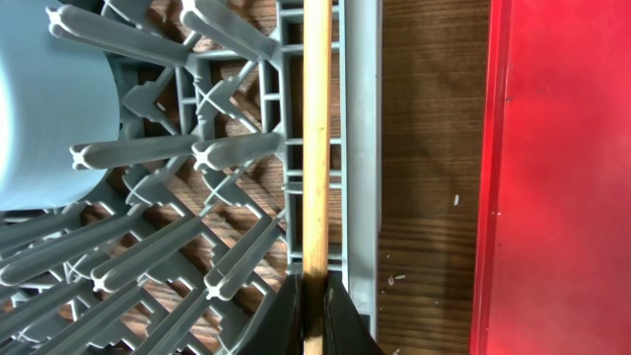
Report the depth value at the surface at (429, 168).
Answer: I'd say 0.196 metres.
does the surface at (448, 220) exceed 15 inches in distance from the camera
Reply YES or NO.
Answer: NO
